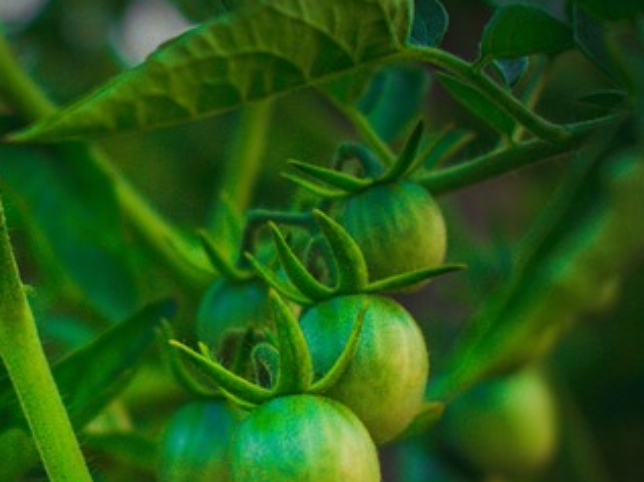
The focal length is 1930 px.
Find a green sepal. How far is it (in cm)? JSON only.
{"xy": [409, 279], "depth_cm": 33.2}
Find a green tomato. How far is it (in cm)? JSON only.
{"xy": [305, 472], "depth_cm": 32.0}
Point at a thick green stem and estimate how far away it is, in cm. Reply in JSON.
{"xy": [11, 297], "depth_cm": 34.2}
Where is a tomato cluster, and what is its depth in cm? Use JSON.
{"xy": [305, 379], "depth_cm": 32.9}
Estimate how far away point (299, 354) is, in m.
0.328
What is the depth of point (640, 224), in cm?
31.0
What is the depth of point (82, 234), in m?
0.437
